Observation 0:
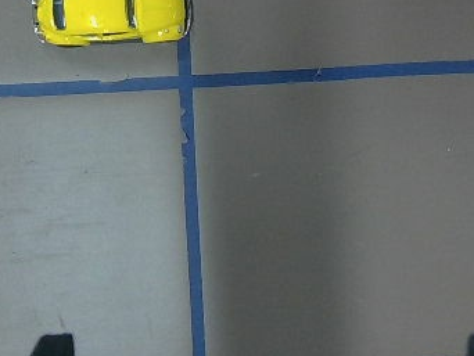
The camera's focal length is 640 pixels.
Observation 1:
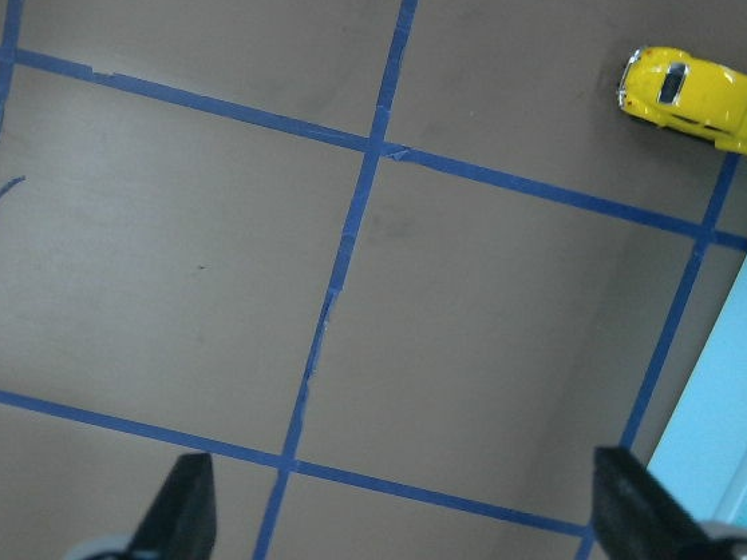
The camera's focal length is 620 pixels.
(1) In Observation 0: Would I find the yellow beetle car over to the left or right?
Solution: left
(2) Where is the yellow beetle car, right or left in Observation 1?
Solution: right
